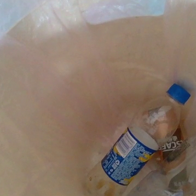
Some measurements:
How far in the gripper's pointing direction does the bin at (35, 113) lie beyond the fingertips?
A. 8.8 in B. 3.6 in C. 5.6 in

C

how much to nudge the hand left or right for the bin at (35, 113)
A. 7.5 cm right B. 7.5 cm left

B

